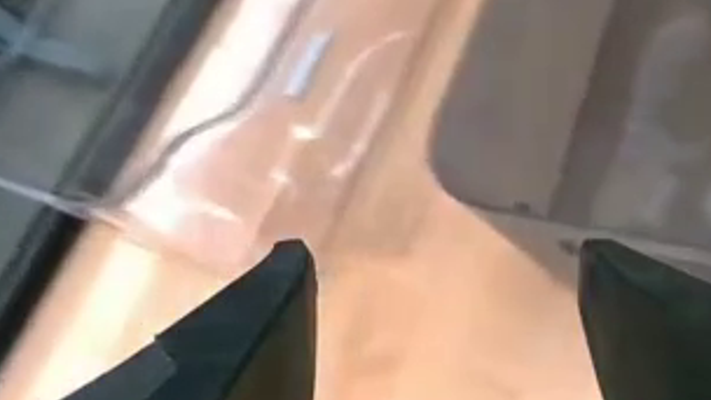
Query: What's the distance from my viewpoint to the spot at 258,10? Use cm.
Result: Approximately 42.5 cm
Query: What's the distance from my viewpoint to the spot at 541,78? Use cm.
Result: Approximately 27.0 cm
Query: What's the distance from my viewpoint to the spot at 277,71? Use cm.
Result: Approximately 39.5 cm
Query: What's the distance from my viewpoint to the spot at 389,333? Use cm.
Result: Approximately 29.7 cm
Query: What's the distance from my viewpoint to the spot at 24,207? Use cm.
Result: Approximately 41.5 cm
